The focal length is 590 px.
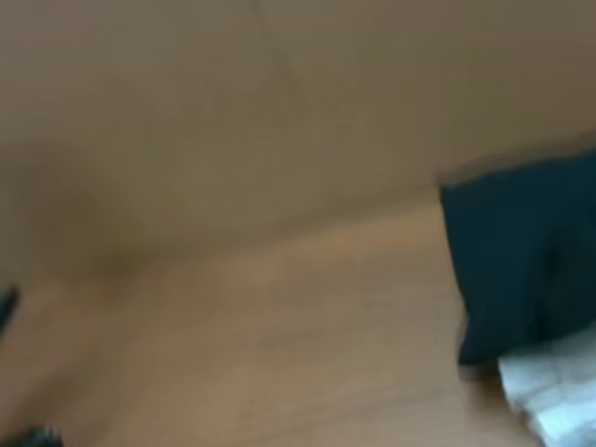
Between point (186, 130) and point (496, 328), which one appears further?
point (186, 130)

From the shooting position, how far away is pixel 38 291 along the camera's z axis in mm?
879

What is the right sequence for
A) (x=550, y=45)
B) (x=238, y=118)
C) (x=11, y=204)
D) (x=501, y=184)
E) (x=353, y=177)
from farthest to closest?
(x=11, y=204), (x=353, y=177), (x=238, y=118), (x=550, y=45), (x=501, y=184)

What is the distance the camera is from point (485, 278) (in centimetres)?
47.1

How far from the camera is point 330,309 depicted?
647 millimetres

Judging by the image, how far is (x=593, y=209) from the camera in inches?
16.91

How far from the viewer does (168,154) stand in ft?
2.264

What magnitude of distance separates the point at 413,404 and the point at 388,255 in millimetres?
199

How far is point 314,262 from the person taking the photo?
28.04 inches

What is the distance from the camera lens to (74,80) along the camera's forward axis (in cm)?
62.8

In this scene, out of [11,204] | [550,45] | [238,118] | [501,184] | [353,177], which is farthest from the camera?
[11,204]

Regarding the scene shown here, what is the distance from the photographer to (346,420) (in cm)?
53.7

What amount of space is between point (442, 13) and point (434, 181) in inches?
8.23

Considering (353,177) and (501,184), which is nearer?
(501,184)

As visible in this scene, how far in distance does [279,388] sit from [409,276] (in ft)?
0.607

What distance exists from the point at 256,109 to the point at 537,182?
1.005 ft

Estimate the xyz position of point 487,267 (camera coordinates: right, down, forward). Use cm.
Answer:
(15.8, 3.7, 47.6)

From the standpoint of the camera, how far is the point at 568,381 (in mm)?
421

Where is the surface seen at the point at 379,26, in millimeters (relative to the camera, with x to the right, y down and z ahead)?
(80, -191, 569)

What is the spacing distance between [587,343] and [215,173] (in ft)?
1.485

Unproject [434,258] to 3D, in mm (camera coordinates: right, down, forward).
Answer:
(155, 40, 647)

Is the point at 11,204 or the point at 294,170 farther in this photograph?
the point at 11,204
